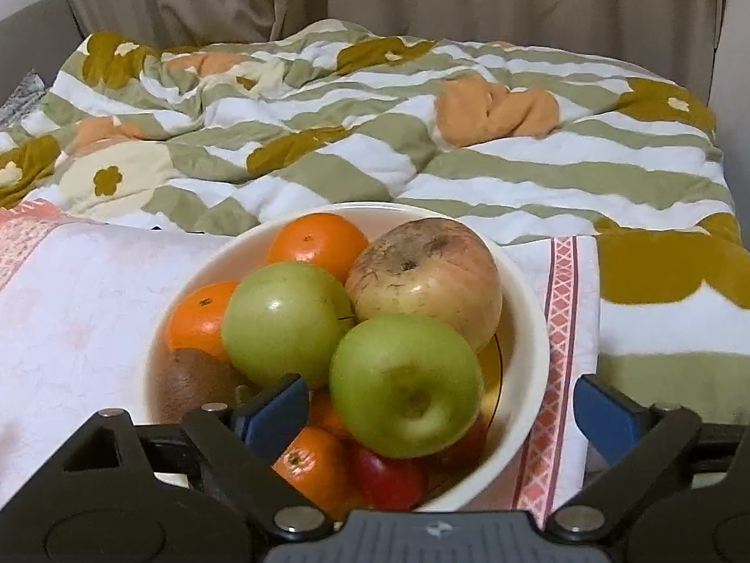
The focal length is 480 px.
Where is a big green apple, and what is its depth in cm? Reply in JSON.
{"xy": [404, 377], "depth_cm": 14.2}
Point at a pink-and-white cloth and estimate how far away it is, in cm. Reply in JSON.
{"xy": [41, 308], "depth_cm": 27.5}
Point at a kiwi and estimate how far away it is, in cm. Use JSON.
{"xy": [191, 377], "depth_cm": 15.9}
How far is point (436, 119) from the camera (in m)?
0.738
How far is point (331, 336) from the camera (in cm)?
17.3
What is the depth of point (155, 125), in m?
0.860
